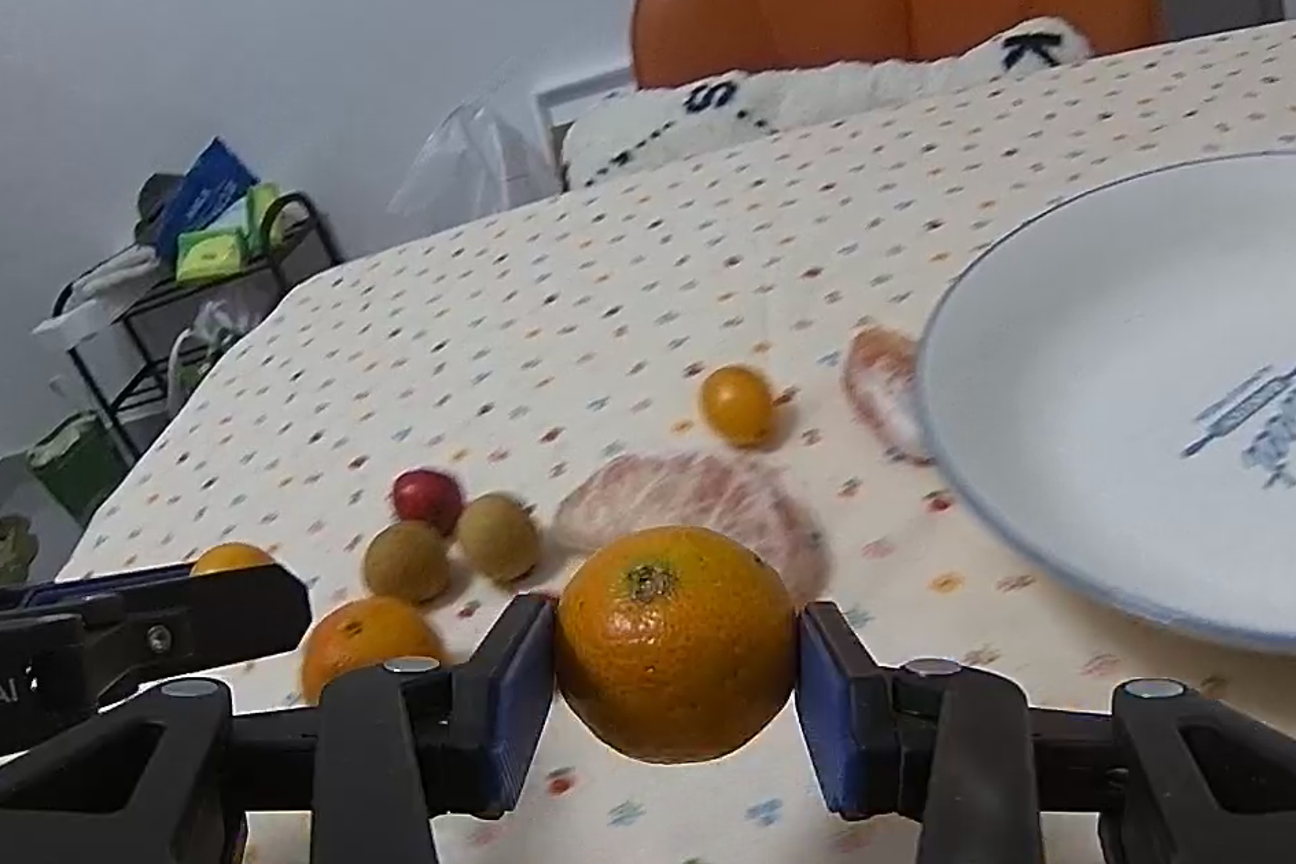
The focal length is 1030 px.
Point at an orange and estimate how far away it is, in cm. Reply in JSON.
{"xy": [677, 631], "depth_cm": 12.4}
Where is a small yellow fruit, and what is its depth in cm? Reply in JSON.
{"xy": [402, 562], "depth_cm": 30.1}
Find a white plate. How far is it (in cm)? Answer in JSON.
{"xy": [1295, 401], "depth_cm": 24.7}
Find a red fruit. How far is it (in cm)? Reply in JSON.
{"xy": [426, 495], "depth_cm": 32.7}
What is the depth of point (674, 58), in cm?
88.5
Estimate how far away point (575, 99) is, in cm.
178.5
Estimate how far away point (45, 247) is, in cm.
205.8
